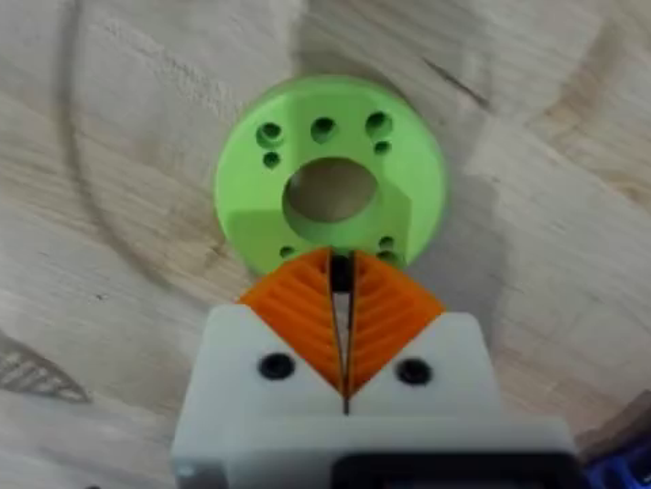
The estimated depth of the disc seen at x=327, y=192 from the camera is 0.204 m.
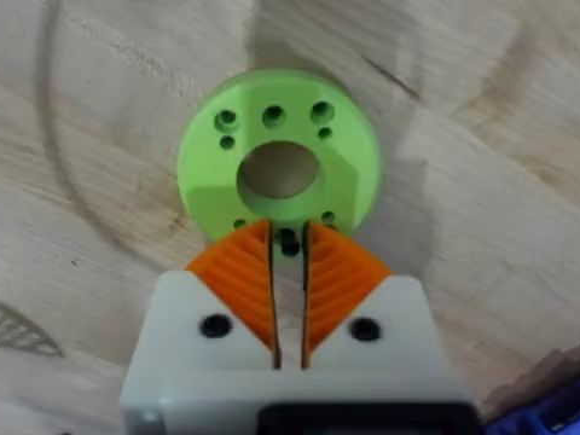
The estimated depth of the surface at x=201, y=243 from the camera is 0.228 m.
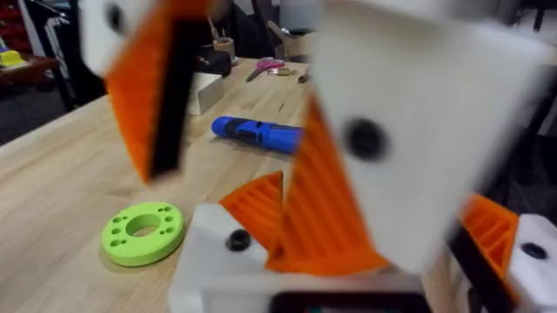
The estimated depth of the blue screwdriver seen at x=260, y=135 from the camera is 0.524 m.
